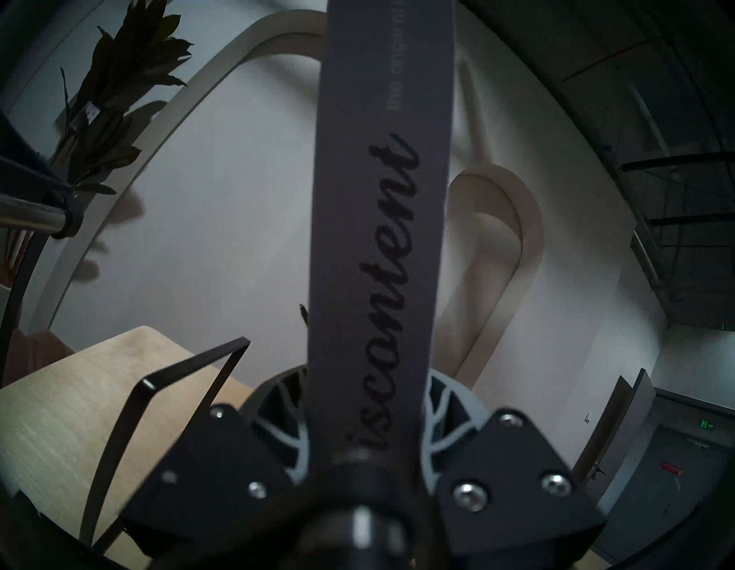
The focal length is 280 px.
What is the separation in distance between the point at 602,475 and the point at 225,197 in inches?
152.64

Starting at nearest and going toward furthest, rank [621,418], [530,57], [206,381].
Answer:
[206,381], [530,57], [621,418]

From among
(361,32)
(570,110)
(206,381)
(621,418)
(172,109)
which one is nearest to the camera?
(361,32)

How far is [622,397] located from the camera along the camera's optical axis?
7.977 ft

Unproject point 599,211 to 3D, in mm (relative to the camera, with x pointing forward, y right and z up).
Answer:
(1862, 1779, 554)

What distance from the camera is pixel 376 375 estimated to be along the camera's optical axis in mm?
61

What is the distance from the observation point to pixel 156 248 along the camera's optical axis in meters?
1.24

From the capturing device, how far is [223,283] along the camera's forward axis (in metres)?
1.33

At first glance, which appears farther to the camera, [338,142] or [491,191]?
[491,191]

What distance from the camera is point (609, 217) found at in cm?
190.9

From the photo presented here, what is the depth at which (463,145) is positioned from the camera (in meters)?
1.48

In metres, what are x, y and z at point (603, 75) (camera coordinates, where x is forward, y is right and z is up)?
(2.548, 2.924, 2.549)

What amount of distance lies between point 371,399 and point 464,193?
1.86 meters

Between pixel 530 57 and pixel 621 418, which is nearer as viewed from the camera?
pixel 530 57

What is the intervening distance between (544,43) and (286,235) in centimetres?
394.6

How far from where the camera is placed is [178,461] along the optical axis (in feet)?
0.16

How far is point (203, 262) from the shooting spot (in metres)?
1.30

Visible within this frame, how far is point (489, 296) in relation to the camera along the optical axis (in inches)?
70.59

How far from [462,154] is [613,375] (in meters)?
2.65

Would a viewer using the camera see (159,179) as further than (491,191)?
No

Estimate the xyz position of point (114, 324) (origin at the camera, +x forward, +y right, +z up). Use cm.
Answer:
(118.9, -121.4, -19.3)

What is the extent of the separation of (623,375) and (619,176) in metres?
1.98

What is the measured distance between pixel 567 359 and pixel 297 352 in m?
1.81
